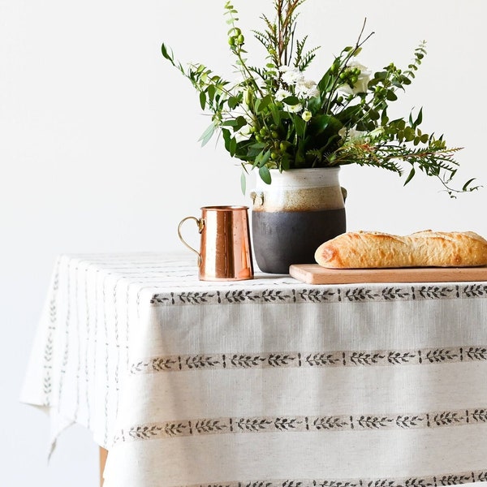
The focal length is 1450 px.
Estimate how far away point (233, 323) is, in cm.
217.5
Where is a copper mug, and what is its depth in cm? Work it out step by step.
Location: (222, 243)
Endpoints: (216, 206), (230, 280)
Size in the image = sqrt((230 - 216)^2 + (280 - 206)^2) = 75 px
True size ≈ 12.1 cm
Distance = focal length * true size / size in the image = 1450 * 12.1 / 75 = 233.9 cm
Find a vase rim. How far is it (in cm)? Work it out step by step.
Location: (303, 177)
Endpoints: (257, 180), (338, 175)
Size in the image = sqrt((338 - 257)^2 + (180 - 175)^2) = 81 px
True size ≈ 13.4 cm
Distance = focal length * true size / size in the image = 1450 * 13.4 / 81 = 239.9 cm
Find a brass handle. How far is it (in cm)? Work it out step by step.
Location: (200, 230)
Endpoints: (190, 217), (198, 266)
Size in the image = sqrt((198 - 190)^2 + (266 - 217)^2) = 50 px
True size ≈ 8.1 cm
Distance = focal length * true size / size in the image = 1450 * 8.1 / 50 = 234.9 cm
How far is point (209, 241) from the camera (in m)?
2.345
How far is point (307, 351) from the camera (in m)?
2.194
